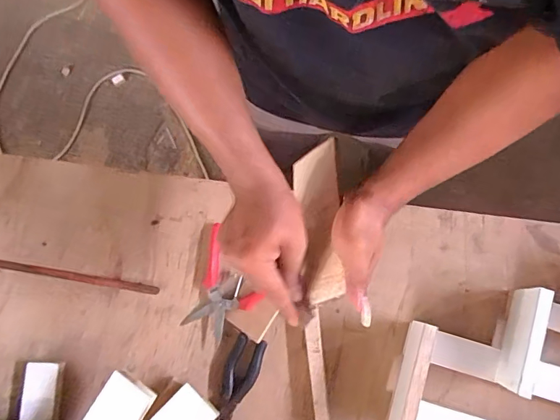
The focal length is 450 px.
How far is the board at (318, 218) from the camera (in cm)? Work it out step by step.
Edges: (313, 149), (326, 303)
Physical size ~ 17.1 cm
Apparent size = sqrt((326 - 313)**2 + (303 - 149)**2) = 155 px
Distance = focal length * physical size / apparent size = 450 * 17.1 / 155 = 49.6 cm
